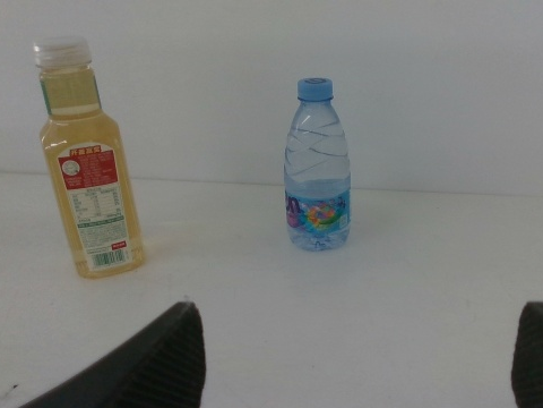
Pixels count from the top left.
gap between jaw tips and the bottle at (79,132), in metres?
around 0.368 metres
